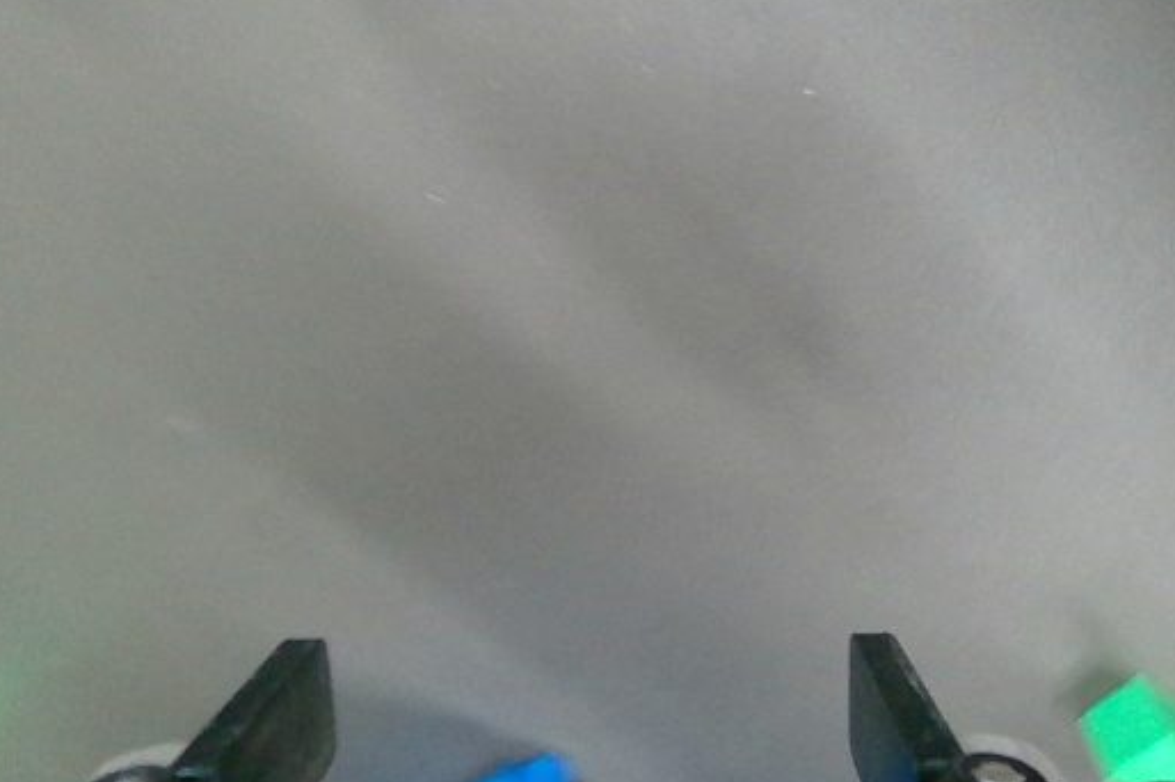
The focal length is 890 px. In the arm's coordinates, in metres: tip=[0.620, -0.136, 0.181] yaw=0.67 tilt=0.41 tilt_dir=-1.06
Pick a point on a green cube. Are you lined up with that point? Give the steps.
Green cube: pixel (1146, 725)
Spot straight below the gripper: (652, 287)
Gap right in the picture: about 0.222 m
Gap up in the picture: about -0.208 m
Picture right, in the arm's axes = (cos(yaw), sin(yaw)) = (cos(0.67), sin(0.67)) = (0.784, 0.621)
Picture up, in the arm's axes = (-sin(yaw), cos(yaw)) = (-0.621, 0.784)
Move = gap right * picture right + gap up * picture up = 0.222 * (0.784, 0.621) + (-0.208) * (-0.621, 0.784) = (0.303, -0.025) m
Target = tip + move = (0.620, -0.136) + (0.303, -0.025) = (0.923, -0.161) m
Length of the move = sqrt(0.303^2 + (-0.025)^2) = 0.304 m
Lined up (within 0.02 m)? 0.304 >= 0.02, so no
